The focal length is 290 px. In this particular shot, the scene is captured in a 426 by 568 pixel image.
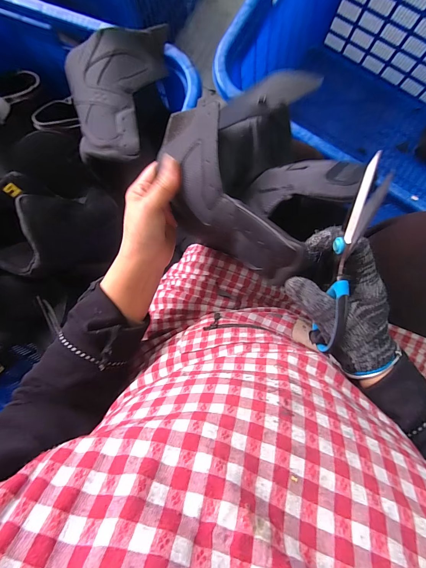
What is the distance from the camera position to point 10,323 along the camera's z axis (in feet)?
1.899

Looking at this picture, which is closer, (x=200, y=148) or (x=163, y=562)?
(x=163, y=562)

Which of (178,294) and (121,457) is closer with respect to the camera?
(121,457)

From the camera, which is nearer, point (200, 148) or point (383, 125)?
point (200, 148)

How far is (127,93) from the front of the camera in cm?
45.4

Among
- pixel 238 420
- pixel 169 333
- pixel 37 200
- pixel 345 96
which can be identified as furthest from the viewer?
pixel 345 96

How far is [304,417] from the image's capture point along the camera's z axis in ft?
0.641

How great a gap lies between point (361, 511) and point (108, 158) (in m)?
0.503

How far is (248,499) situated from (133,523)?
56 mm

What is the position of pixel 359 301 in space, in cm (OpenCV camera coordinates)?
(13.6, 1.6, 26.6)

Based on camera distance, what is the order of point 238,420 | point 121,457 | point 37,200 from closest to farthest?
point 121,457 < point 238,420 < point 37,200

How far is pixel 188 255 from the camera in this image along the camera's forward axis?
0.464 m

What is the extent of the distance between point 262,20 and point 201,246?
1.446 ft

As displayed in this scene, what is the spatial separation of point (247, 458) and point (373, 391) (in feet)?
0.602

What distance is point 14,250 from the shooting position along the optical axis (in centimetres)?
51.4

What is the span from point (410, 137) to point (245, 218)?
0.853 meters

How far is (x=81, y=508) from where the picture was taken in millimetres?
140

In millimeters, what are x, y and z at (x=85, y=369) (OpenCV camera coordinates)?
(-142, 95, 322)

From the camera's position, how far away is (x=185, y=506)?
14.0 cm

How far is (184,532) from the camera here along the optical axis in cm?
13.1

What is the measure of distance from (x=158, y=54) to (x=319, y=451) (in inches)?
24.07

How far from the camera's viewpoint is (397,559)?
0.144 metres

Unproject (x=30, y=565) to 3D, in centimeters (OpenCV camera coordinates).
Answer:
(-7.6, 11.8, 12.1)
